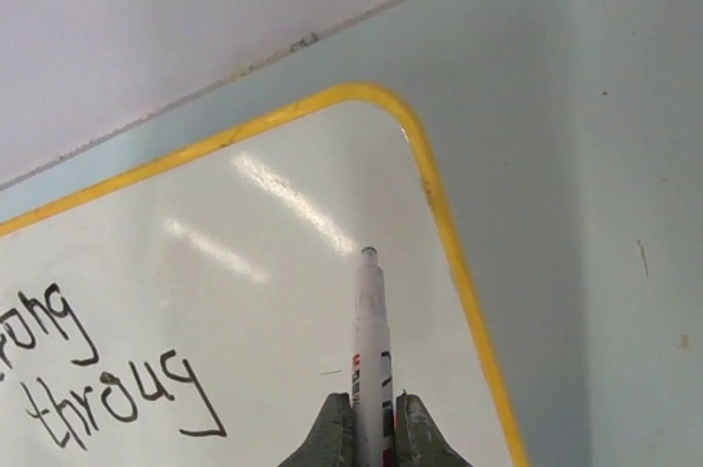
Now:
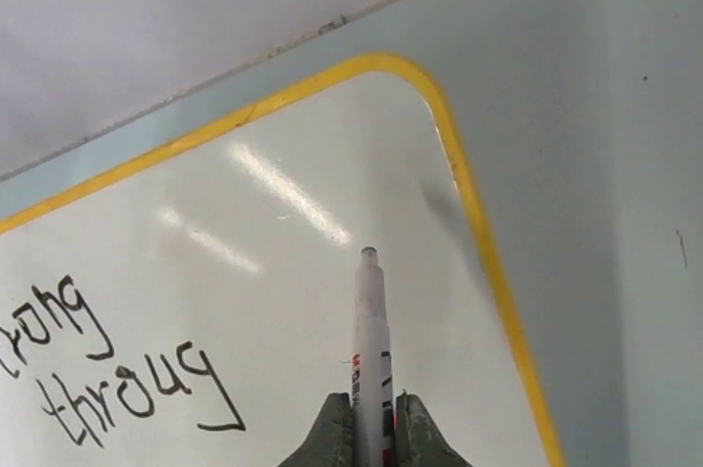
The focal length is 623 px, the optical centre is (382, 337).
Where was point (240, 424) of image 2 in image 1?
[221, 430]
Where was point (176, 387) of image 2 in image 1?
[160, 393]
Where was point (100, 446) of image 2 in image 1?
[83, 448]
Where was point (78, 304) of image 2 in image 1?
[64, 311]
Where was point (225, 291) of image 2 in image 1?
[210, 301]
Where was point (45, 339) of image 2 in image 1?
[30, 344]
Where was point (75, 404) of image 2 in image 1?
[59, 407]
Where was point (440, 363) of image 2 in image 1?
[414, 370]
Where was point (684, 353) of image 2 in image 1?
[645, 362]
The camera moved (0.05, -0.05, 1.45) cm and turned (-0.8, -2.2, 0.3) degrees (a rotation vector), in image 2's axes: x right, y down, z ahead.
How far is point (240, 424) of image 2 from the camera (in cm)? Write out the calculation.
Match in image 1: (221, 430)
Lens distortion: small
With the camera's turn undone = (221, 430) rotated by (0.8, 2.2, -0.3) degrees = (247, 421)
Shift in x = 247 - 240 = 7 px, too small to triangulate
Depth ~ 29.2 cm
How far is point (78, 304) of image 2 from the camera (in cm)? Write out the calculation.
Match in image 1: (64, 311)
Lens distortion: small
With the camera's turn undone = (64, 311) rotated by (0.8, 2.2, -0.3) degrees = (93, 304)
Shift in x = 93 - 78 = 15 px
Pixels from centre = 93 - 382 = -289 px
Depth = (focal length * move right - pixels from centre * move ahead) / shift = (623 * 0.05 - (-289) * 1.45) / 15 = (31.15 - (-419.05)) / 15 = 450.2 / 15 = 30.0 cm
